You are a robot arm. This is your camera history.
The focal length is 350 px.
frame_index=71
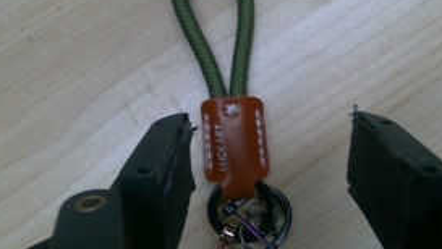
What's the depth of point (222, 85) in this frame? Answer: About 143 mm.
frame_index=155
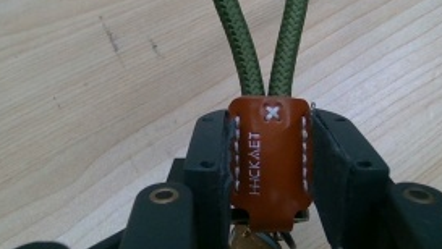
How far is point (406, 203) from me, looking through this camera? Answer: I'd estimate 67 mm.
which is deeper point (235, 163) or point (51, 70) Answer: Point (51, 70) is further.
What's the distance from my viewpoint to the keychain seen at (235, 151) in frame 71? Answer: Somewhere near 135 mm.
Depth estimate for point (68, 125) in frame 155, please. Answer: 195 mm or so.
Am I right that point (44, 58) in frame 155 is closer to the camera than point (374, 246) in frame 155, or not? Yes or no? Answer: no
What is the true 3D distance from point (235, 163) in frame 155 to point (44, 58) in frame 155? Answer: Straight line: 167 mm.
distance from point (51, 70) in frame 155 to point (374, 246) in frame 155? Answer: It comes to 196 mm.
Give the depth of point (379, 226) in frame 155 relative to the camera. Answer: That's 75 mm.
